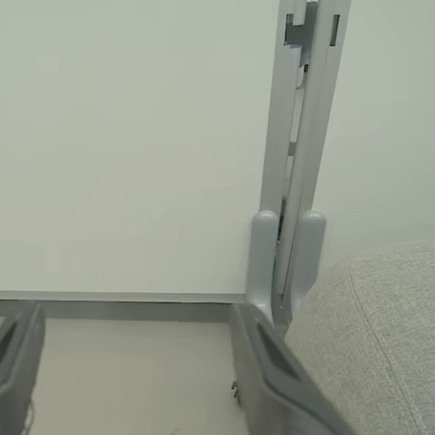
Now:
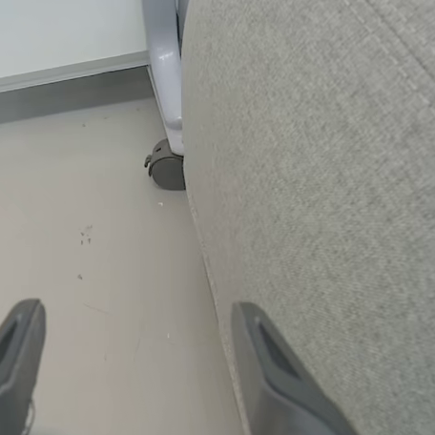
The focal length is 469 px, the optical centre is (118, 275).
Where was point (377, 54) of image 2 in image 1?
out of view
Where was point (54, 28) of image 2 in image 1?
[175, 267]
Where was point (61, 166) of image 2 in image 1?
[159, 370]
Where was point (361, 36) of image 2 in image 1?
out of view
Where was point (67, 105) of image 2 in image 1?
[169, 316]
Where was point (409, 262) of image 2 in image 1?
out of view
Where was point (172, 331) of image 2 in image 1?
out of view
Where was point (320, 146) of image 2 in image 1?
out of view
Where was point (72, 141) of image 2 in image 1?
[170, 349]
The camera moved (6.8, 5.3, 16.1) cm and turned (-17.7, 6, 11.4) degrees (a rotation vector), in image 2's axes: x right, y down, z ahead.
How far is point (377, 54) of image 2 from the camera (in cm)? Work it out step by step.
Match in image 1: out of view, so can't triangulate
Depth: about 14.5 cm
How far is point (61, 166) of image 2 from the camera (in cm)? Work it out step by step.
Match in image 1: (159, 370)
Lens distortion: small
Without the rotation = (159, 370) rotated by (17.7, -6, -11.4) degrees = (113, 219)
Shift in y = 219 - 166 = 53 px
Pixels from centre = 219 - 275 = -56 px
Depth = (focal length * move down - pixels from centre * move ahead) / shift = (469 * 5.3 - (-56) * 16.1) / 53 = (2485.7 - (-901.6)) / 53 = 3387.3 / 53 = 63.9 cm
